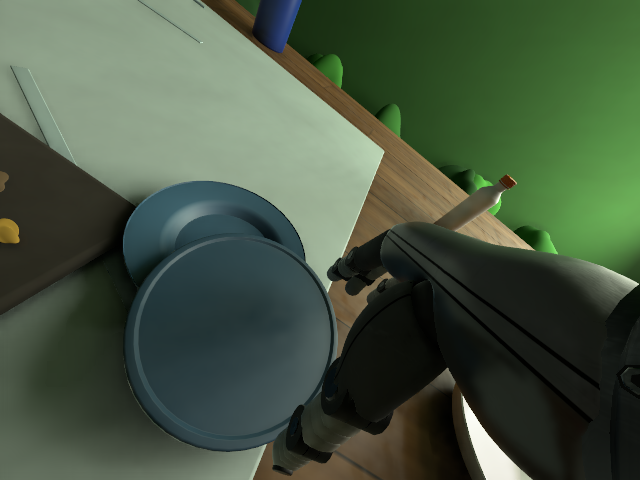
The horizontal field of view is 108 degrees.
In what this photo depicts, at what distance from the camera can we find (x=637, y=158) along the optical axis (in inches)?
57.55

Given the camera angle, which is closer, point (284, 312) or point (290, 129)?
point (284, 312)

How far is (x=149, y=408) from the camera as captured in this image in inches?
4.91

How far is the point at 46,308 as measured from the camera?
14.7 centimetres

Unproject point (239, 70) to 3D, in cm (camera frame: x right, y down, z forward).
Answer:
(-17.6, -37.0, 51.0)

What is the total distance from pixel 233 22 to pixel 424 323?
100.5 centimetres

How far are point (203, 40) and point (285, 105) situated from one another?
216 mm

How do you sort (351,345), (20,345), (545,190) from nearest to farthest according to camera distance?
(351,345) < (20,345) < (545,190)

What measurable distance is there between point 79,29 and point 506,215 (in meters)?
2.43

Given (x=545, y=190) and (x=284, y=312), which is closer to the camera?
(x=284, y=312)

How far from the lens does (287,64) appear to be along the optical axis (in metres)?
0.76

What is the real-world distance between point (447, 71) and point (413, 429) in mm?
1954

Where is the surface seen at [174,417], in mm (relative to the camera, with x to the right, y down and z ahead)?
(-80, 98, 129)

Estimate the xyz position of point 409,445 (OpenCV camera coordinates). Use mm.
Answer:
(88, 202, 230)

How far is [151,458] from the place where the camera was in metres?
0.13

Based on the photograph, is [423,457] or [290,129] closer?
[423,457]

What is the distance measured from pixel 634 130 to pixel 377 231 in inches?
83.23

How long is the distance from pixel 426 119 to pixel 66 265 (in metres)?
2.02

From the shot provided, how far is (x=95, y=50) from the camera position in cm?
31.0

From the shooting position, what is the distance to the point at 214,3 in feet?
2.42

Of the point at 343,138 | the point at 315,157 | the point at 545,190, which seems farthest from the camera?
the point at 545,190

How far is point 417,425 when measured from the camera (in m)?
0.25

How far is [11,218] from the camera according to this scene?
0.503 ft
